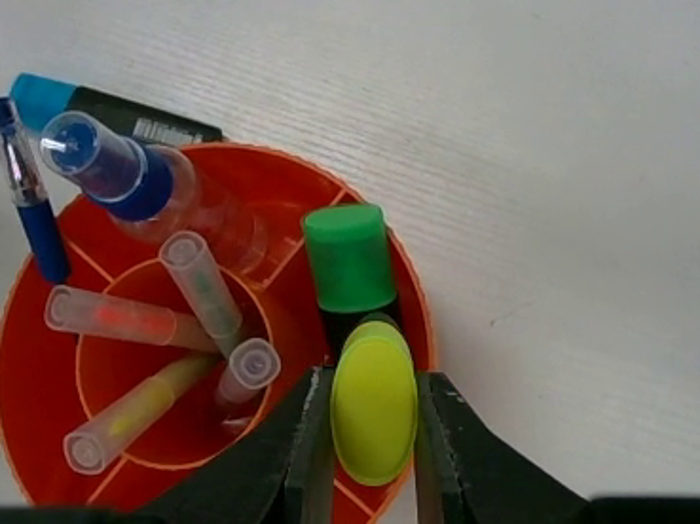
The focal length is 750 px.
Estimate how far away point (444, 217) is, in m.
0.331
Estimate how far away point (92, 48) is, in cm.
36.8
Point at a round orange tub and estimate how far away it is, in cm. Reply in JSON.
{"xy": [57, 378], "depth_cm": 26.7}
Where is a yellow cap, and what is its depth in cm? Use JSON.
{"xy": [372, 403], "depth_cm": 12.9}
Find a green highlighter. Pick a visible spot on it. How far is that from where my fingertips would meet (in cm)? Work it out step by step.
Where the fingertips would meet: at (373, 386), depth ≈ 14.9 cm
Green highlighter: at (344, 236), depth ≈ 23.1 cm
Forward = object depth − fingertip depth = 23.1 − 14.9 = 8.2 cm
Right of the fingertips ≈ -0.9 cm
Down from the fingertips ≈ -3.5 cm
Distance = √(forward² + right² + down²) = √(8.2² + (-0.9)² + (-3.5)²) = 9.0 cm
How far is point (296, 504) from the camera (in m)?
0.082
